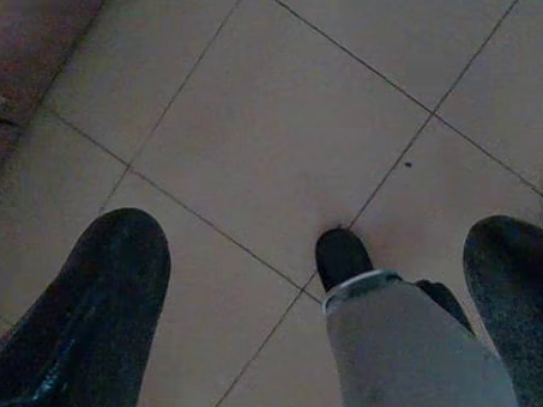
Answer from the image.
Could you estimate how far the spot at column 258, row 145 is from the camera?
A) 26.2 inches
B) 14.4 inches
A
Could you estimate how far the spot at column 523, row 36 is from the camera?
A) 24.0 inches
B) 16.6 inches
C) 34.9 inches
A
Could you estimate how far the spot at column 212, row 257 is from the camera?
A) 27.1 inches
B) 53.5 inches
A
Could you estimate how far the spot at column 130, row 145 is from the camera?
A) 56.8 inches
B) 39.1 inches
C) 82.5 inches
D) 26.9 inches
D
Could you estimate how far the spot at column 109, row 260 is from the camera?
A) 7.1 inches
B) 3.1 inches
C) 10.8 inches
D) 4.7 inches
B
